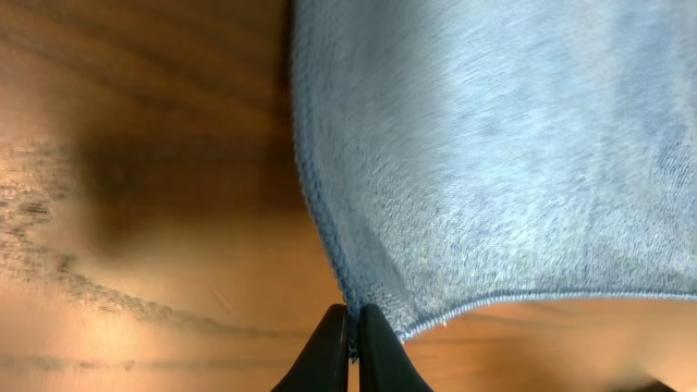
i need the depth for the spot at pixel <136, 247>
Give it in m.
Roughly 0.100 m.
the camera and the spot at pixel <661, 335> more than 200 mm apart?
Yes.
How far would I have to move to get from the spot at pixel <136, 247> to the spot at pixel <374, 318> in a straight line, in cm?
Roughly 7.1 cm.
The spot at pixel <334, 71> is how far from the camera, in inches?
Roughly 4.3 in.
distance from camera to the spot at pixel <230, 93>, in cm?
Roughly 9.9 cm.
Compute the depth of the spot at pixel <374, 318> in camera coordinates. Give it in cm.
Roughly 8.2 cm.
